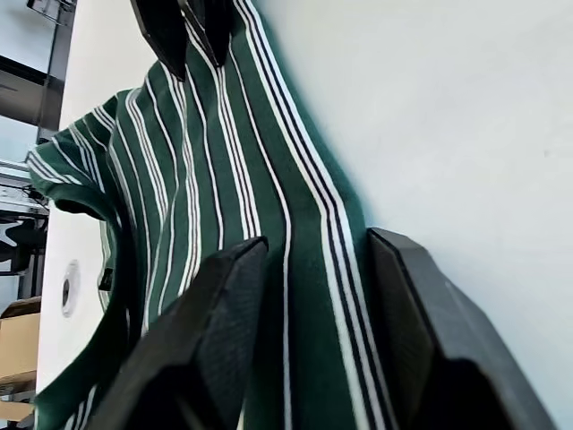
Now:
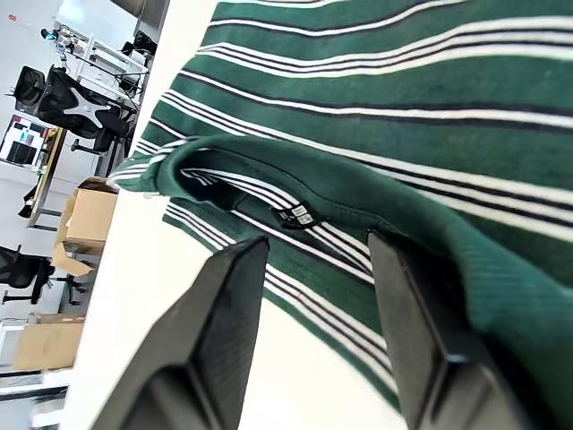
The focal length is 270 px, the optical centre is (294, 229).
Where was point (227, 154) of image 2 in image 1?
moved
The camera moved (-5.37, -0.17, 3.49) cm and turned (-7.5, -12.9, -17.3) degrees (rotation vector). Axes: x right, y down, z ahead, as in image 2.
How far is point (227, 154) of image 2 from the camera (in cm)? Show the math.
In image 1: it moved, so can't triangulate
Depth: about 14.4 cm
